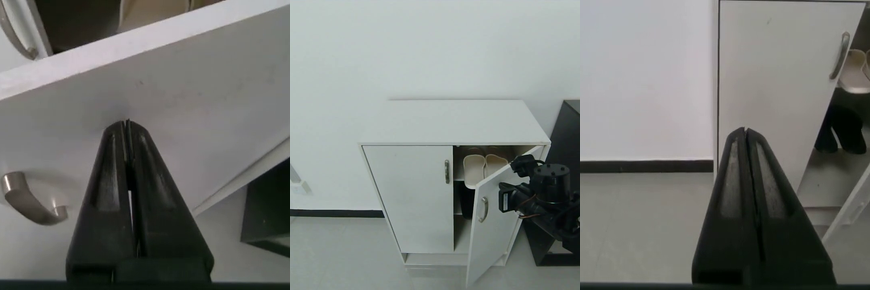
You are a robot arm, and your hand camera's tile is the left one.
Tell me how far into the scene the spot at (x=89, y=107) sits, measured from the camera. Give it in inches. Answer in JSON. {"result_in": 4.7}
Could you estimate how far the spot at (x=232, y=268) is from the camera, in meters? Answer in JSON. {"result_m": 0.877}
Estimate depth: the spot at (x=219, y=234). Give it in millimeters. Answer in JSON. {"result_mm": 910}
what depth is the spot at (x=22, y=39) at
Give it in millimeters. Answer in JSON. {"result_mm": 268}
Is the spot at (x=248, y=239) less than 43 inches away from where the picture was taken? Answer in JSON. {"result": true}
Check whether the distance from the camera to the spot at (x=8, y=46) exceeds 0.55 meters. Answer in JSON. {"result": false}
